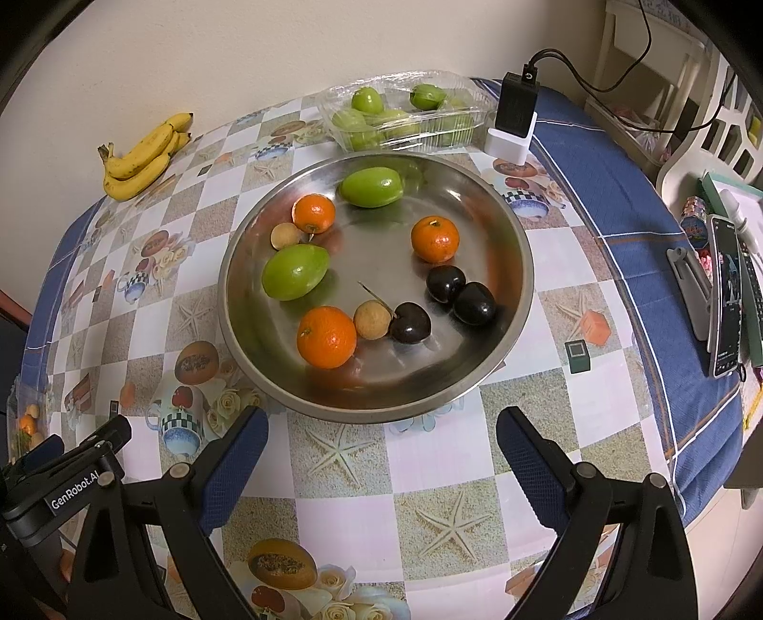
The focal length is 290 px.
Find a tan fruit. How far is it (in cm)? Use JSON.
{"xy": [372, 319], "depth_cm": 19.1}
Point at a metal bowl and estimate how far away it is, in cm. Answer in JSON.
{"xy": [390, 379], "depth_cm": 19.5}
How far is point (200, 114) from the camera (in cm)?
35.7
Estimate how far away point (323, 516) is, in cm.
16.3
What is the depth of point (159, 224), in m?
0.299
